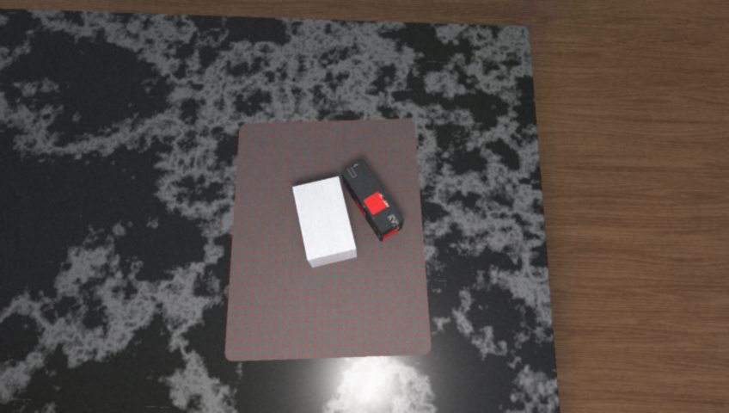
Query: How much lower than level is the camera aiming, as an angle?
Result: 72°
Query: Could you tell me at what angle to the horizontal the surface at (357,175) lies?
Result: 0°
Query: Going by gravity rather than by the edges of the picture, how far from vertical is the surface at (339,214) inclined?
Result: 90°
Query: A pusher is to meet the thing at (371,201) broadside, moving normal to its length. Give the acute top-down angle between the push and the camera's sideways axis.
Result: 31°
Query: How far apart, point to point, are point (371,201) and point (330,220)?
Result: 7.3 cm
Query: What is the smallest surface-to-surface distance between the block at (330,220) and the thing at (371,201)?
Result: 0.9 cm
